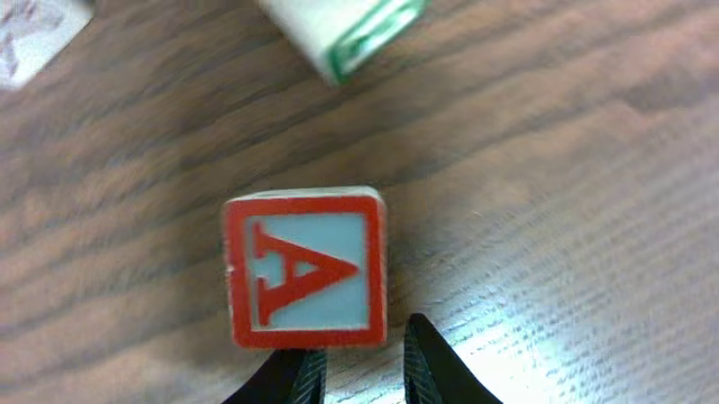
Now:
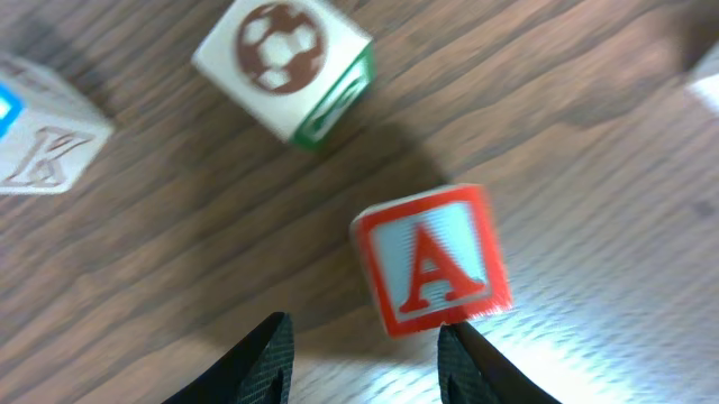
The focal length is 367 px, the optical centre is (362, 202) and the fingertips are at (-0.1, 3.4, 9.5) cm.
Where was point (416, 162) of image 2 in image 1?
[454, 119]
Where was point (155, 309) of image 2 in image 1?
[119, 245]
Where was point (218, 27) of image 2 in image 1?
out of view
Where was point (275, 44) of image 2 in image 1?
out of view
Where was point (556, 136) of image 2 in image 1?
[614, 116]
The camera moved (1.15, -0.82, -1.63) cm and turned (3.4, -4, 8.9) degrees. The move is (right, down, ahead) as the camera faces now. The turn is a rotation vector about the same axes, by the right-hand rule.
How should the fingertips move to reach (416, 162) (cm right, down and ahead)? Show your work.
Same point in image 1: (454, 119)
Lens distortion: small
With the camera's turn undone = (454, 119) rotated by (-3.4, 4, -8.9) degrees = (468, 125)
Disparity in x = 468 - 416 = 52 px
Pixels from centre = 468 - 362 = 106 px
Depth = (focal length * move right - pixels from centre * move ahead) / disparity = (367 * 1.15 - 106 * (-1.63)) / 52 = (422.05 - (-172.78)) / 52 = 594.83 / 52 = 11.4 cm
Right of the camera = (x - centre x) * depth / focal length = (416 - 362) * 11.4 / 367 = 1.7 cm
Down from the camera = (y - centre y) * depth / focal length = (162 - 202) * 11.4 / 367 = -1.2 cm
From the fingertips = (right, down, depth) - fingertips = (1.7, -1.2, 11.4) - (-0.1, 3.4, 9.5) = (1.8, -4.6, 1.9) cm
Is that point where the fingertips would close? no
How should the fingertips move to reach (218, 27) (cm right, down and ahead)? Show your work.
Same point in image 1: out of view, so can't triangulate
Depth by eye ≈ 8.4 cm
Right of the camera = (x - centre x) * depth / focal length = (218 - 362) * 8.4 / 367 = -3.3 cm
Down from the camera = (y - centre y) * depth / focal length = (27 - 202) * 8.4 / 367 = -4.0 cm
From the fingertips = (right, down, depth) - fingertips = (-3.3, -4.0, 8.4) - (-0.1, 3.4, 9.5) = (-3.2, -7.4, -1.1) cm
Is that point where the fingertips would close? no
